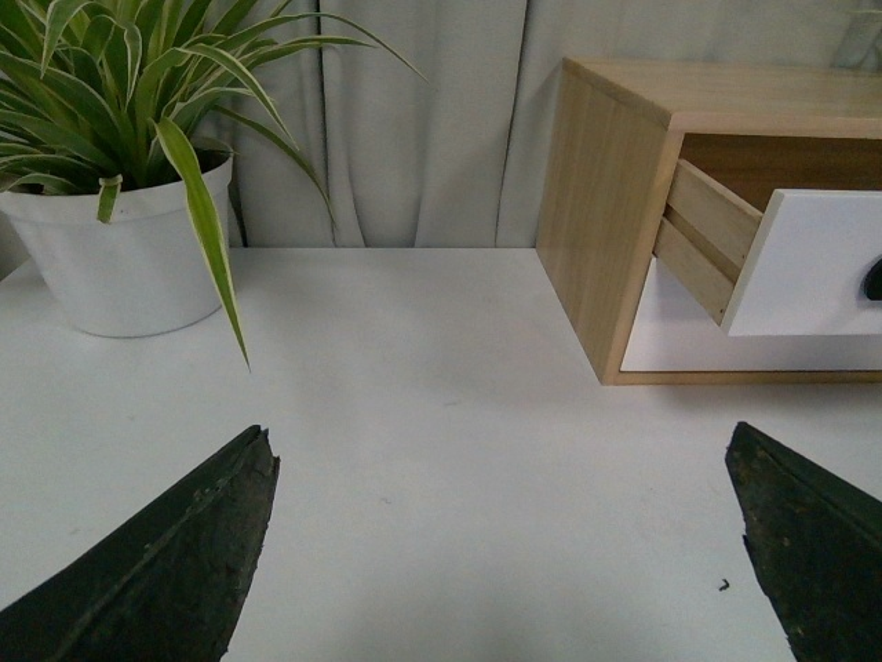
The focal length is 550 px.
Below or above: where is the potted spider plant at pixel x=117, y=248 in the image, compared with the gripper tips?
above
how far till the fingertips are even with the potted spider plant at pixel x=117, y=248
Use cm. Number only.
31.0
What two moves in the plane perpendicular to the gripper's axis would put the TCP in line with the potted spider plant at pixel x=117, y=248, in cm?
25.2 to the left, 7.9 down
